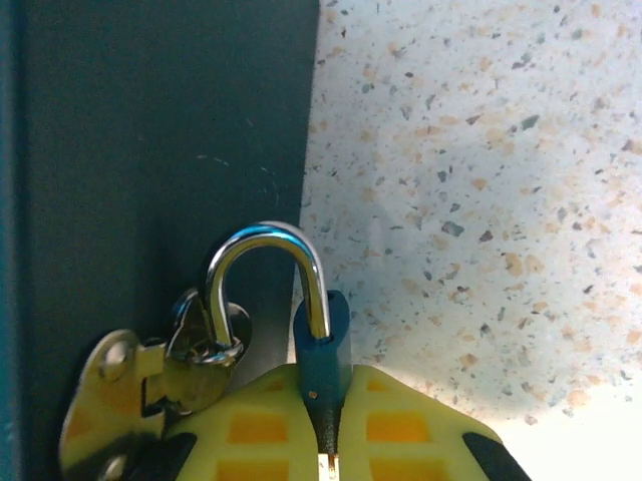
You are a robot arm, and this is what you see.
What distance is the blue padlock at (323, 336) from the camera at, in centimetres? Round it. Somewhere near 7 cm.
Distance between the blue padlock at (323, 336) and the hasp at (110, 391) please
Give it in centimetres. Round it. Around 4 cm, point to point.
Estimate depth: the painted box at (150, 120). Give it in centimetres. Round it. 5 cm or so.
The hasp at (110, 391) — depth, in centimetres? Round it. Somewhere near 5 cm.
I need to know which is nearer the camera, the surface at (448, 205) or the surface at (316, 270). That would be the surface at (316, 270).
Which lies at a shorter distance from the camera: the surface at (220, 307) or the surface at (443, 107)? The surface at (220, 307) is closest.
Depth to the surface at (320, 411), please. Give it in centimetres. Round it. I'd say 7 cm.
